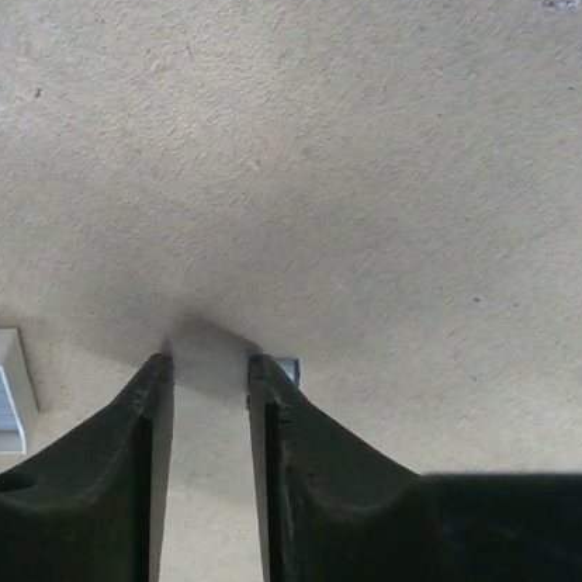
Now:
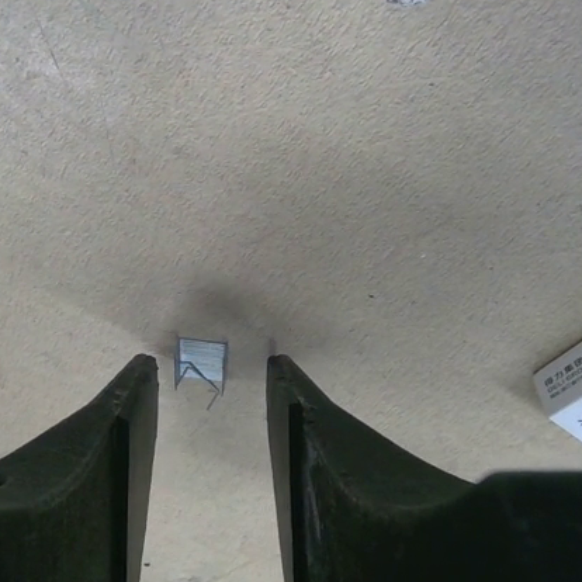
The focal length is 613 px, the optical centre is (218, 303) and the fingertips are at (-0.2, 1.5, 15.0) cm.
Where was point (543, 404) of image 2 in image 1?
out of view
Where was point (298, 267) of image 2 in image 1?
[409, 272]
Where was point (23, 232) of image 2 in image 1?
[120, 238]
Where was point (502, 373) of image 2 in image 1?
out of view
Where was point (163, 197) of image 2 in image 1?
[282, 200]
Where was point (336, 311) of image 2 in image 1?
[439, 316]
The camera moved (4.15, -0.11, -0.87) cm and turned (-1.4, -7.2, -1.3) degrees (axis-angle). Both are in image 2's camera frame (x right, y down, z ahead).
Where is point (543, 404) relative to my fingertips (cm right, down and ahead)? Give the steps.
Match in image 1: out of view, so can't triangulate
Estimated depth ≈ 13.9 cm
Right of the camera = (x − centre x) × depth ÷ focal length = (543 − 218) × 13.9 ÷ 613 = 7.4 cm
Down from the camera = (y − centre y) × depth ÷ focal length = (404 − 303) × 13.9 ÷ 613 = 2.3 cm
Offset = (right, down, depth) − fingertips = (7.4, 2.3, 13.9) − (-0.2, 1.5, 15.0) = (7.6, 0.8, -1.1) cm
Between the fingers? no
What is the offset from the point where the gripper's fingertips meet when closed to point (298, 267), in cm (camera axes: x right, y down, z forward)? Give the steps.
Match in image 1: (409, 272)
Lens distortion: small
With the camera's turn undone = (409, 272) rotated by (1.4, 7.2, 1.3) degrees = (499, 261)
Disparity in x = 499 − 298 = 201 px
Pixels from centre = 499 − 218 = 281 px
Depth = (focal length × move right − pixels from centre × move ahead) ÷ disparity = (613 × 4.15 − 281 × (-0.87)) ÷ 201 = (2543.95 − (-244.47)) ÷ 201 = 2788.42 ÷ 201 = 13.9 cm
Right of the camera = (x − centre x) × depth ÷ focal length = (298 − 218) × 13.9 ÷ 613 = 1.8 cm
Down from the camera = (y − centre y) × depth ÷ focal length = (267 − 303) × 13.9 ÷ 613 = -0.8 cm
Offset = (right, down, depth) − fingertips = (1.8, -0.8, 13.9) − (-0.2, 1.5, 15.0) = (2.0, -2.3, -1.1) cm
Between the fingers? no
